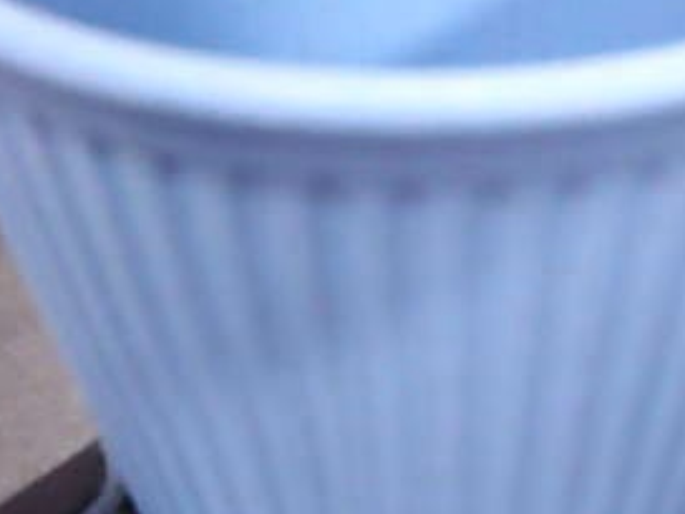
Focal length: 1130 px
<question>Find the distance between the held cup at <424, 238> and the camera. Answer in a sentence.</question>
<answer>It's 5.8 centimeters away.</answer>
<question>From the camera, how far is the surface at <225, 338>? Tell me briefly.</question>
<answer>Looks like 6.8 centimeters.</answer>
<question>Tell me how far into the scene the surface at <164, 399> sits, measured from the camera. Tell me briefly.</question>
<answer>Roughly 7.7 centimeters.</answer>
